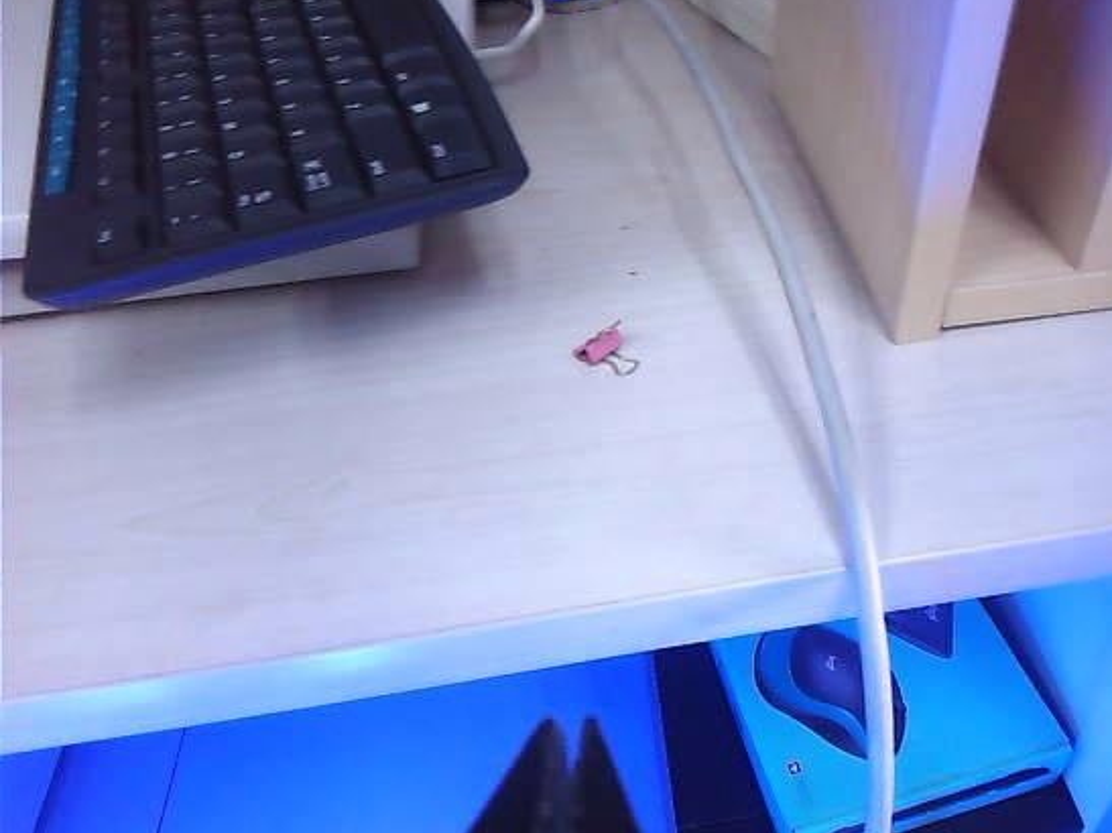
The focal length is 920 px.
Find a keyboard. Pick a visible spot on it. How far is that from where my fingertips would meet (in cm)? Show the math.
Where the fingertips would meet: at (575, 734), depth ≈ 9.6 cm
Keyboard: at (236, 122), depth ≈ 30.3 cm
Ahead = object depth - fingertip depth = 30.3 - 9.6 = 20.7 cm
Right of the fingertips ≈ -13.0 cm
Down from the fingertips ≈ -11.9 cm
Straight-line distance = √(ahead² + right² + down²) = √(20.7² + (-13.0)² + (-11.9)²) = 27.2 cm
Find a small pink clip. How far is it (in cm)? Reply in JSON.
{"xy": [602, 346], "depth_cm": 33.2}
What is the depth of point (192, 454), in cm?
30.0
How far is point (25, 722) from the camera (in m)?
0.24
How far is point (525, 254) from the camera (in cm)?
37.9
